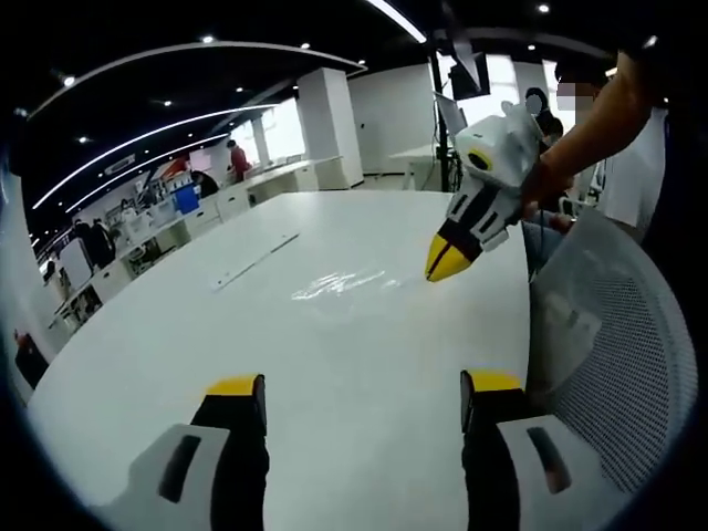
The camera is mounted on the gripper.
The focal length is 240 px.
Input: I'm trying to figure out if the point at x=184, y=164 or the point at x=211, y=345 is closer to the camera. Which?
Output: The point at x=211, y=345.
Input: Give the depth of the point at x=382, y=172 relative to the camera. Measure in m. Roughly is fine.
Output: Approximately 5.0 m.
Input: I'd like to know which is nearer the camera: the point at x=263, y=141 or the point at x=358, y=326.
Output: The point at x=358, y=326.
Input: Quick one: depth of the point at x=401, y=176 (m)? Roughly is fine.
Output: Approximately 4.7 m.
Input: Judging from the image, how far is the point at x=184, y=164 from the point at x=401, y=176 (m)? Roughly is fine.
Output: Approximately 5.7 m.
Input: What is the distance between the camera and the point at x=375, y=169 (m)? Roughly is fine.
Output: Approximately 5.0 m.
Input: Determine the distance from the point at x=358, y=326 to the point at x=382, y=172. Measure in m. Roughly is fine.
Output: Approximately 5.2 m.
